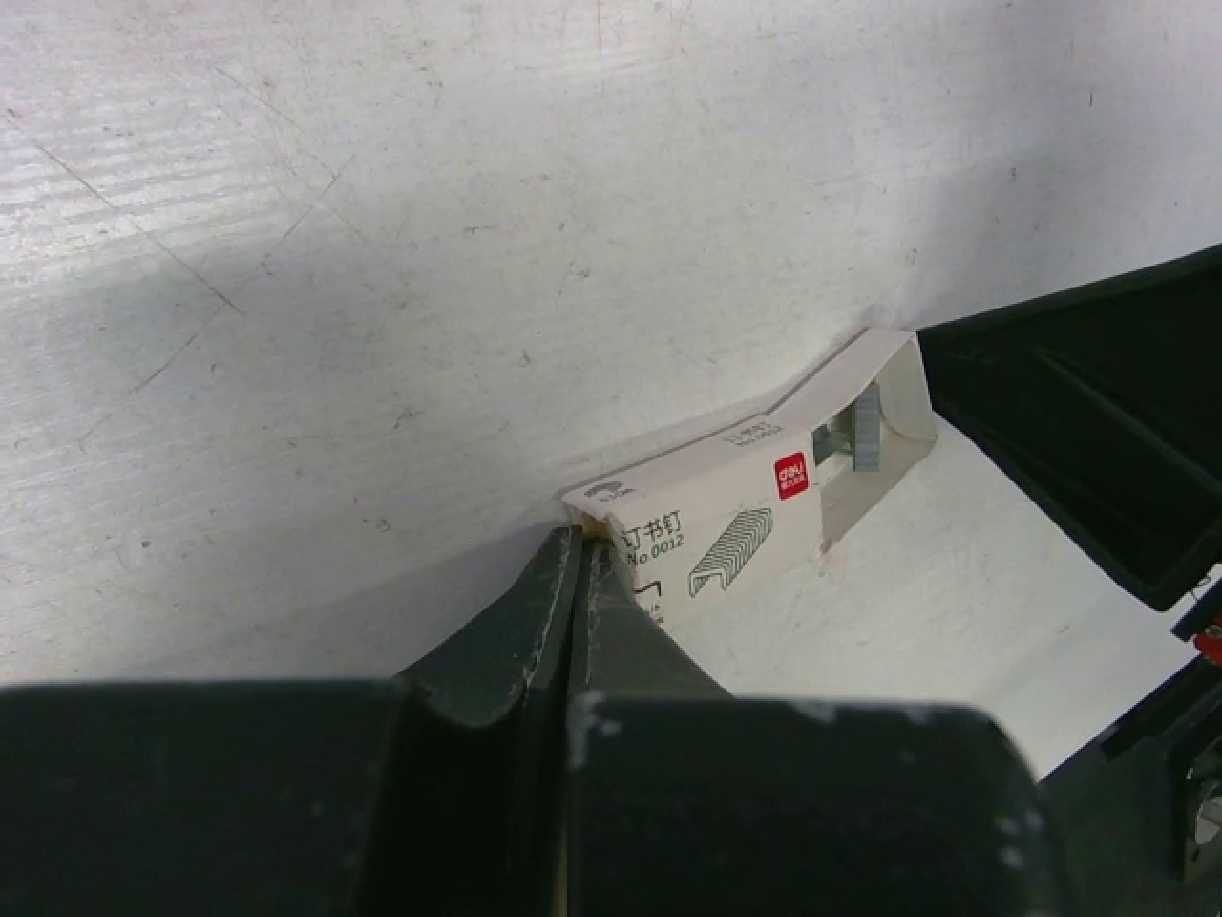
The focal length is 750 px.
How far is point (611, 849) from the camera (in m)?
0.029
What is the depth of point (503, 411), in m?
0.141
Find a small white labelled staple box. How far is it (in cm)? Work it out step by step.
Location: (749, 501)
Edge pixels: (741, 422), (814, 556)
Span in pixels = sqrt((814 - 741)^2 + (556 - 422)^2) = 153 px
Actual span ≈ 3.3 cm
Distance = focal length * actual span / span in pixels = 750 * 3.3 / 153 = 16.2 cm
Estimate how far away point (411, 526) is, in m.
0.136
